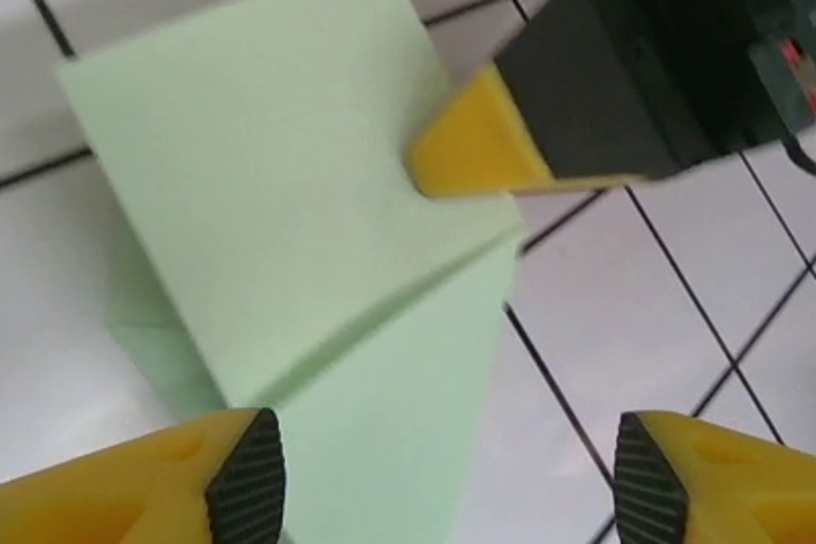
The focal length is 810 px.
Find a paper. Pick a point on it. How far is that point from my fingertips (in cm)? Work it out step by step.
Where the fingertips would meet: at (449, 446), depth ~ 9.4 cm
Paper: at (334, 296), depth ~ 21.7 cm
Forward = object depth - fingertip depth = 21.7 - 9.4 = 12.3 cm
Right of the fingertips ~ -2.9 cm
Down from the fingertips ~ 0.4 cm
Distance = sqrt(forward**2 + right**2 + down**2) = sqrt(12.3**2 + (-2.9)**2 + 0.4**2) = 12.6 cm
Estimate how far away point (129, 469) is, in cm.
7.4
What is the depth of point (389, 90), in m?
0.232
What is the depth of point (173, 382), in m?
0.227
